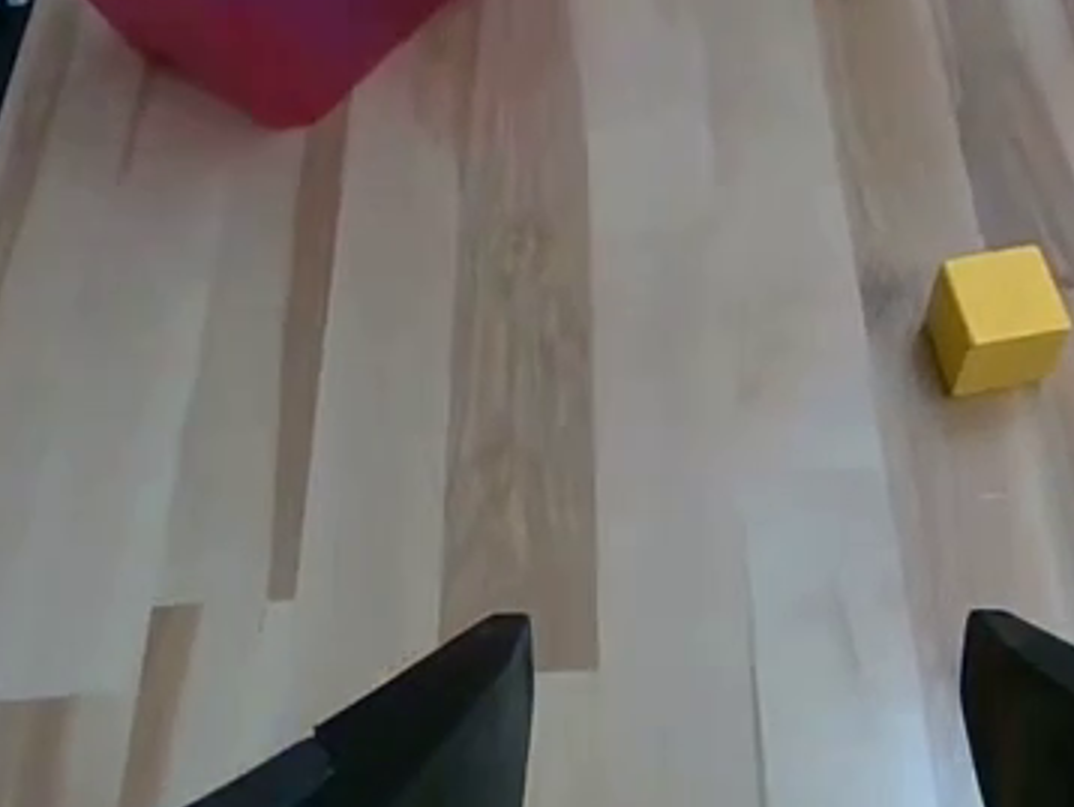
Could you tell me the width of the yellow block? (in cm) Tell me briefly.
Something like 3.8 cm.

What's the range from the camera to the yellow block? (in cm) Answer in a sentence.
The camera is 27.5 cm from the yellow block.

